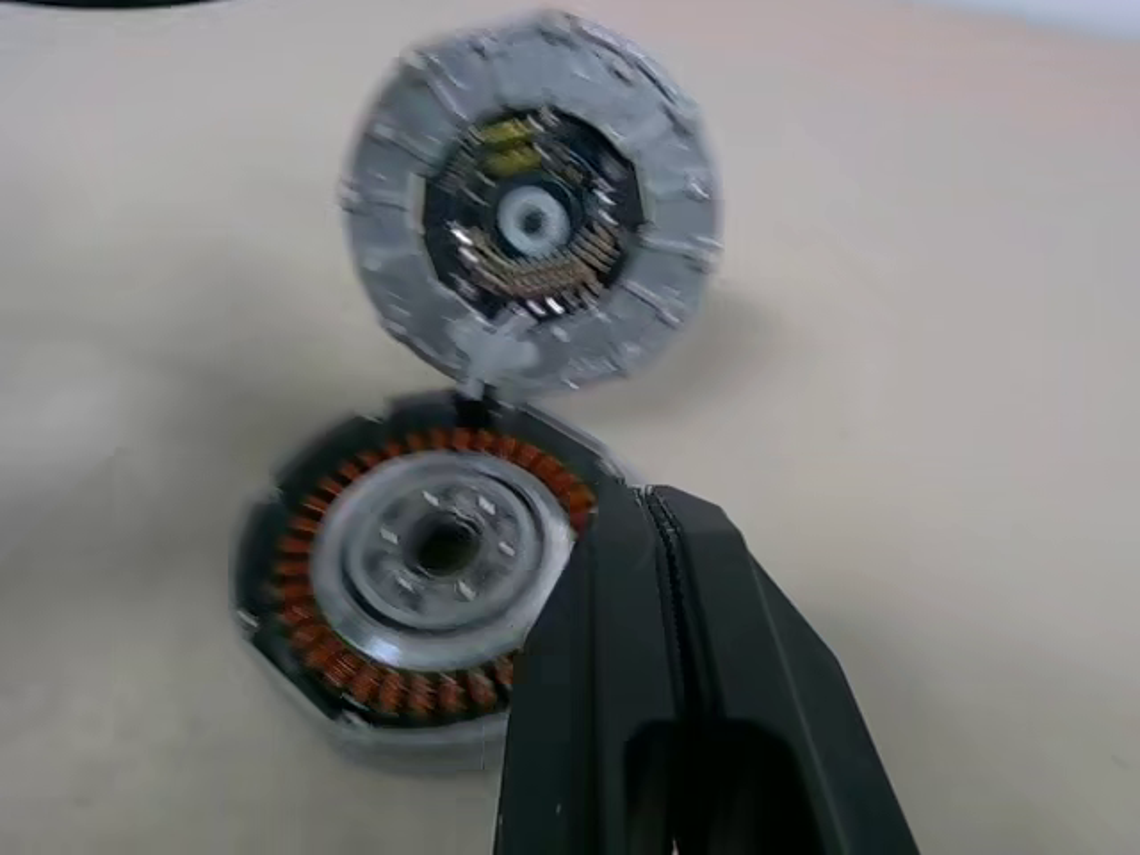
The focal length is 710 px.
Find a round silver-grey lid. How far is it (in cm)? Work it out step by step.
Position in the image: (529, 223)
Edge pixels: (355, 254), (707, 159)
Size in pixels = sqrt((707 - 355)^2 + (254 - 159)^2) = 365 px
Real size ≈ 9.0 cm
Depth = focal length * real size / size in pixels = 710 * 9.0 / 365 = 17.5 cm
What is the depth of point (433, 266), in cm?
17.8
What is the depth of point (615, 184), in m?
0.173
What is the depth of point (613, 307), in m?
0.180
